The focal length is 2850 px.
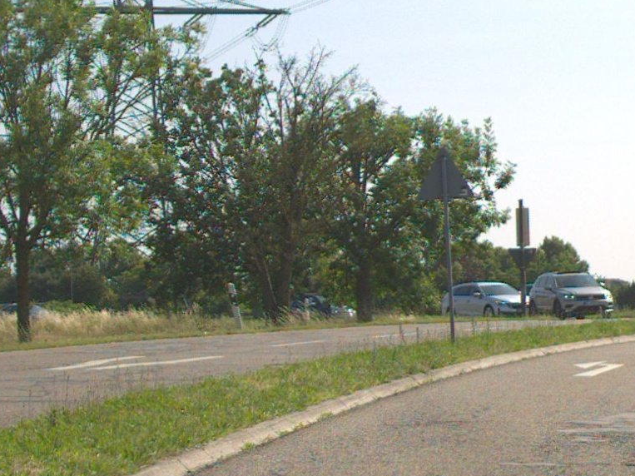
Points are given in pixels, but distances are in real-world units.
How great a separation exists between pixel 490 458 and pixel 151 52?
3568 cm

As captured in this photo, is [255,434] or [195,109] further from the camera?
[195,109]

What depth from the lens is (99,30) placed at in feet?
174

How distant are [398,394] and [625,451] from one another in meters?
7.60

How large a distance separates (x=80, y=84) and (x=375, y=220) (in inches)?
652

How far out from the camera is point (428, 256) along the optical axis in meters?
69.9

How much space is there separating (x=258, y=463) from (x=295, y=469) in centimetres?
80

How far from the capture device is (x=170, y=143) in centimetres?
5463

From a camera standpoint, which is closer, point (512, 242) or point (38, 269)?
point (38, 269)

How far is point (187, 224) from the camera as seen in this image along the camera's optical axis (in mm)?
66786

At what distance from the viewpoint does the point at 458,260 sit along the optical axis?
71.5 meters

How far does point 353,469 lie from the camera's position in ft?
65.1

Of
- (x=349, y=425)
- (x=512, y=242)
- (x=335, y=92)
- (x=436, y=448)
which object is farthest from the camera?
(x=512, y=242)

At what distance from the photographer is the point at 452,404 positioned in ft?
92.7

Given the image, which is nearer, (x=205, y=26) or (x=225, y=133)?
(x=205, y=26)

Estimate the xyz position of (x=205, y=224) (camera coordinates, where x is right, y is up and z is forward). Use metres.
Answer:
(-2.61, 0.33, 66.93)

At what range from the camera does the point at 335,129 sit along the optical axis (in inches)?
2644

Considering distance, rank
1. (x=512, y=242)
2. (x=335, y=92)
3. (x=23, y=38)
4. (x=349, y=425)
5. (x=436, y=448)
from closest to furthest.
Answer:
(x=436, y=448)
(x=349, y=425)
(x=23, y=38)
(x=335, y=92)
(x=512, y=242)

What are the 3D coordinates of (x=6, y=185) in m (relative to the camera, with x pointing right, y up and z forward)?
(-5.85, 0.99, 53.87)

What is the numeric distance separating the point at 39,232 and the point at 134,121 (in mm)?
2875

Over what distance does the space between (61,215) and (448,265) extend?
1853 centimetres

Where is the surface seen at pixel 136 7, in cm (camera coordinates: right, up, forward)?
(-352, 449, 5603)

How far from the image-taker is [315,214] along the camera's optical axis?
66325mm
